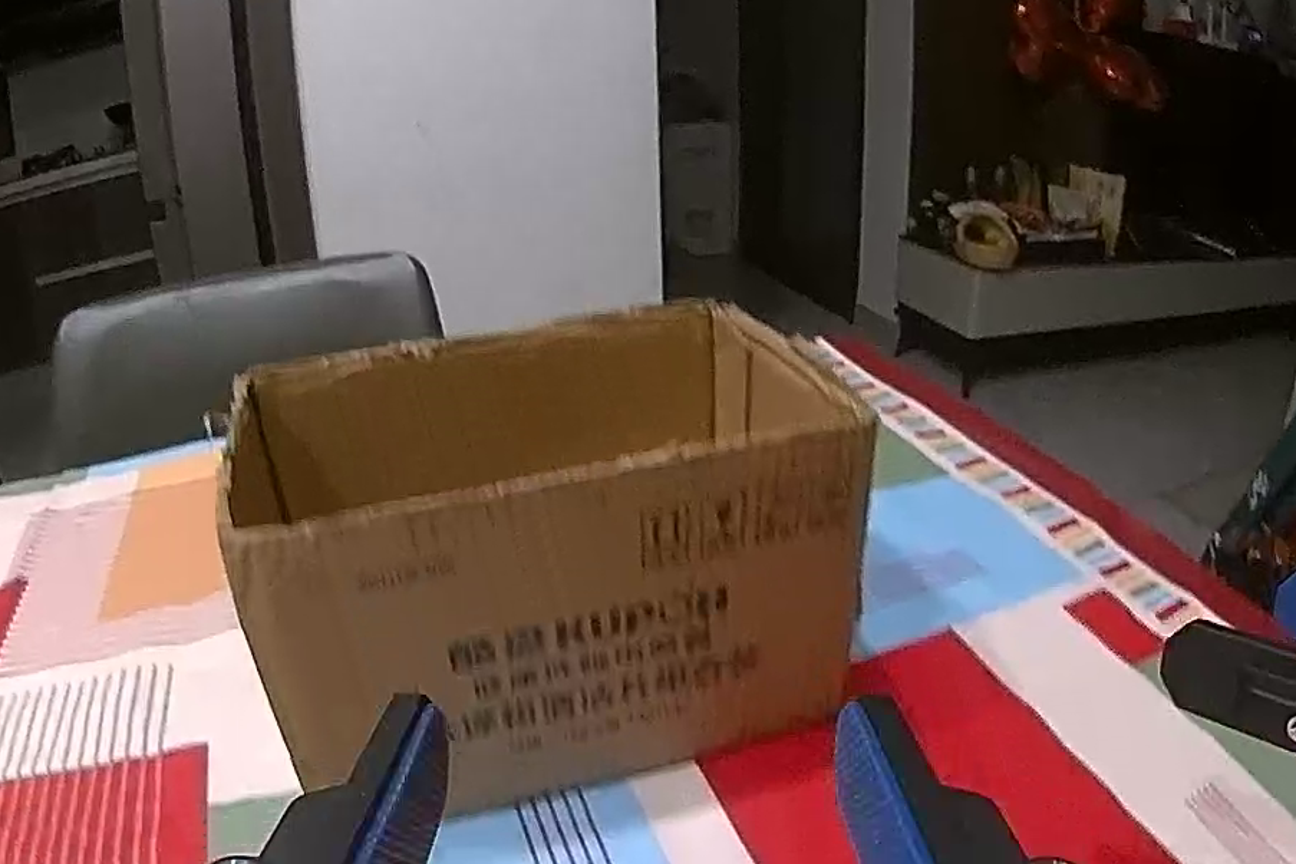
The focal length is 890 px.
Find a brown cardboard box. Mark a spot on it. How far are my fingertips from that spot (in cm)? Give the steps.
Where the fingertips would meet: pixel (640, 719), depth ≈ 13.1 cm
Brown cardboard box: pixel (599, 531), depth ≈ 29.0 cm
Ahead = object depth − fingertip depth = 29.0 − 13.1 = 15.9 cm
Right of the fingertips ≈ -1.4 cm
Down from the fingertips ≈ -2.1 cm
Distance = √(ahead² + right² + down²) = √(15.9² + (-1.4)² + (-2.1)²) = 16.1 cm
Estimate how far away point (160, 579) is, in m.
0.50
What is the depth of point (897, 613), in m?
0.45
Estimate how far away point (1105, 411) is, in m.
2.37
